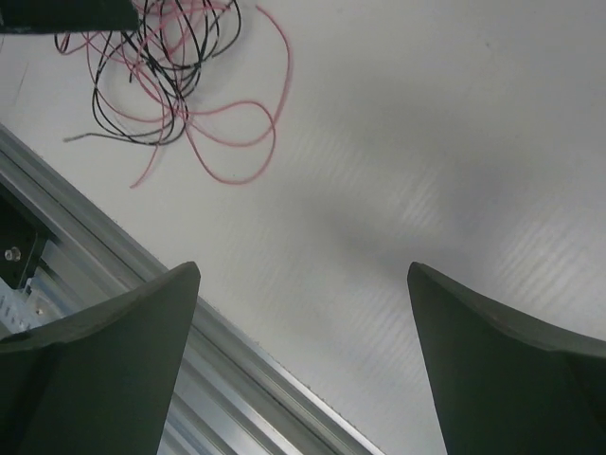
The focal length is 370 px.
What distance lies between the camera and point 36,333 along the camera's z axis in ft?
0.25

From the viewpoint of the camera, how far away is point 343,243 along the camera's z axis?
231 millimetres

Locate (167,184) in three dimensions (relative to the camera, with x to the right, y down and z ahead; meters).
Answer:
(-0.103, -0.035, 0.275)

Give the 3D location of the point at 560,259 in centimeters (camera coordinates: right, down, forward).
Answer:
(13.5, 1.5, 19.0)

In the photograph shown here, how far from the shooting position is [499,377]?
0.263 feet

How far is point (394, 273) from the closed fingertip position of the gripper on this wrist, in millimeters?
92

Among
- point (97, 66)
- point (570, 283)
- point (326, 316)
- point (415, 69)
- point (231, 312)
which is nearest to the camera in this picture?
point (570, 283)

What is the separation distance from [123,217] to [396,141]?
21.6cm

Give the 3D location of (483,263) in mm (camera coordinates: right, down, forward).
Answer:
(101, 18, 204)

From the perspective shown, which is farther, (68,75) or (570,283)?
(68,75)

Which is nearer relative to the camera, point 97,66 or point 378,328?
point 378,328

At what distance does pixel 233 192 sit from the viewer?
0.839ft

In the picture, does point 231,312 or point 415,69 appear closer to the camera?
point 415,69

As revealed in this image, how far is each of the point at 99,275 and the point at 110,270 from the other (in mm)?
12

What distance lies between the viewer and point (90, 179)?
0.30 m

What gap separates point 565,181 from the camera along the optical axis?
188 millimetres

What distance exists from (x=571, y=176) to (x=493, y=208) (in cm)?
3.9

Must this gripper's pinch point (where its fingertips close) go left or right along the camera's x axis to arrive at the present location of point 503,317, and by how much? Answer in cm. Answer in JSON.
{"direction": "right", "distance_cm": 5.1}

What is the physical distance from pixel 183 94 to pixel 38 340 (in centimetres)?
23.2

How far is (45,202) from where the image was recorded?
320 millimetres

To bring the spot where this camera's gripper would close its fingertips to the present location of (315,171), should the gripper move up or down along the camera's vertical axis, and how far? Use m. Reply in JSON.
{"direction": "up", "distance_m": 0.056}

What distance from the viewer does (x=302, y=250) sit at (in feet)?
0.79

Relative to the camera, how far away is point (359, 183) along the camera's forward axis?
0.741 ft

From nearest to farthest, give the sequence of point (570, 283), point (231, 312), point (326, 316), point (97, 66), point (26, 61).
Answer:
point (570, 283), point (326, 316), point (231, 312), point (97, 66), point (26, 61)

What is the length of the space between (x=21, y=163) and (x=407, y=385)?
369 millimetres

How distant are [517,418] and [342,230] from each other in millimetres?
163

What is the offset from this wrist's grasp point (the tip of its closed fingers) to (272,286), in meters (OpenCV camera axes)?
(-0.020, 0.020, 0.100)
